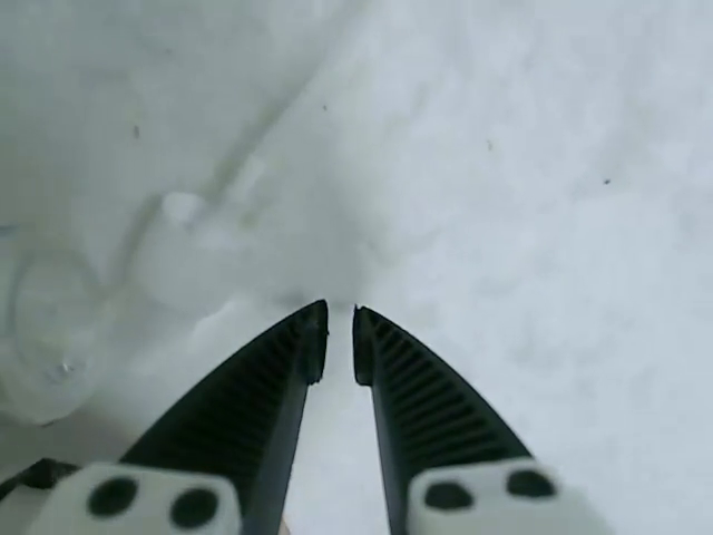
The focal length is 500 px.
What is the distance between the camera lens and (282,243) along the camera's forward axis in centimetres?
12.5

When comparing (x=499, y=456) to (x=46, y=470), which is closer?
(x=499, y=456)

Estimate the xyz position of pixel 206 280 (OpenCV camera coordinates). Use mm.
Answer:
(-41, 3, 127)

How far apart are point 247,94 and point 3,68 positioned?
0.055 m

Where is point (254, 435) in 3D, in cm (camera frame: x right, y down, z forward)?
(-2.0, 3.0, 8.9)

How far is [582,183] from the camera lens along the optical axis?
12.2 cm

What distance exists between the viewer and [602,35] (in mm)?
111

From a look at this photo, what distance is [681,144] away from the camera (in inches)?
4.70

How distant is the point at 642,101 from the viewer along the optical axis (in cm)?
11.6

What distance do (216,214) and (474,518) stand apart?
87 mm

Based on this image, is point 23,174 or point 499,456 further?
point 23,174

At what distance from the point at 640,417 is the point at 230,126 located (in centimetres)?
13.7

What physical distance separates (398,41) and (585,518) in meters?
0.097

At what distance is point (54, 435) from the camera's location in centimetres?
14.6

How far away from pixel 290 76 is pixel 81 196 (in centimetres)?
5.8

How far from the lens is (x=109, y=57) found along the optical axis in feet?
0.362

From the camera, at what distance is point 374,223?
4.90 inches

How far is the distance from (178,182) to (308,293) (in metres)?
0.041

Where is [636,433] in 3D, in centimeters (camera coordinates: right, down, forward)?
(7.9, 4.9, 14.8)

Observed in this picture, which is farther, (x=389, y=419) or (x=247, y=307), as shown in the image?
(x=247, y=307)

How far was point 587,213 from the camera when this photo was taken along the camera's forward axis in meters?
0.125
